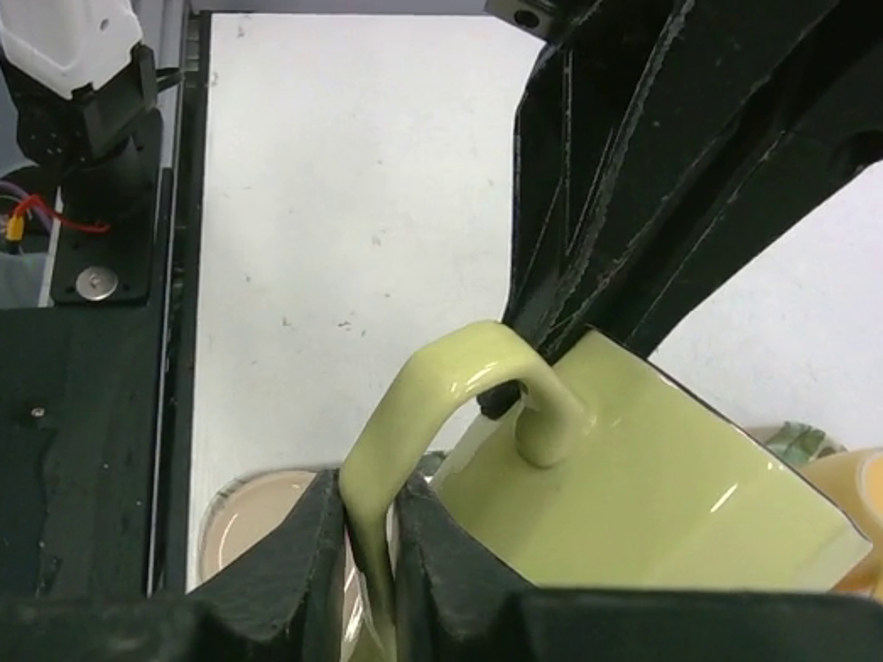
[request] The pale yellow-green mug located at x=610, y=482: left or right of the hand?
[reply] right
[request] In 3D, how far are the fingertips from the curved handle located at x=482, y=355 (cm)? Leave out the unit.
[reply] 5.1
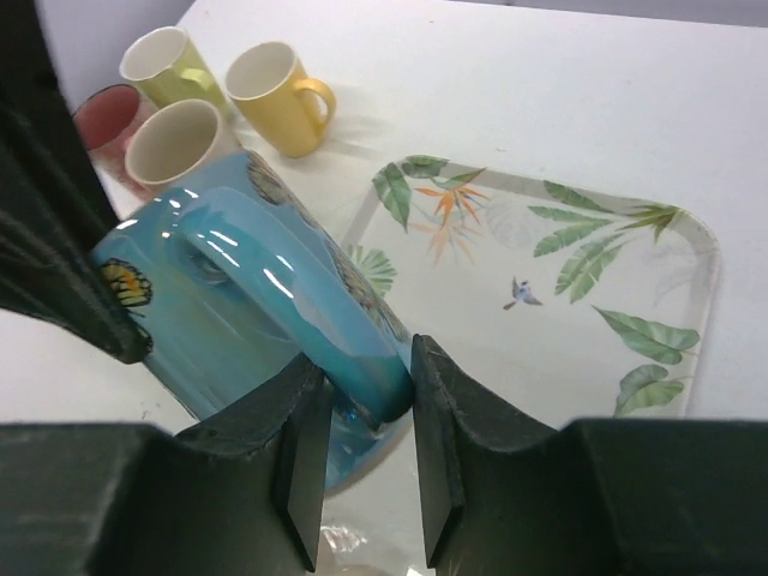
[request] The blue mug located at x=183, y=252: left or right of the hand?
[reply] left
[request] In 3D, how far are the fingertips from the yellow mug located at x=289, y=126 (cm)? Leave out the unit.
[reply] 40.1
